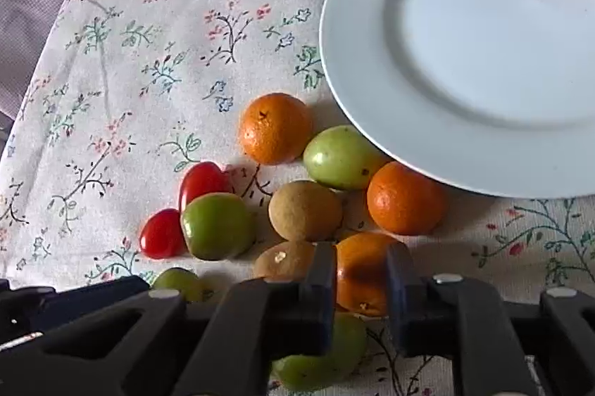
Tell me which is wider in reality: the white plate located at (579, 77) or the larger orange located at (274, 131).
the white plate

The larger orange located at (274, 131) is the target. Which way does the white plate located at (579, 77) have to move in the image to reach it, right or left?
left

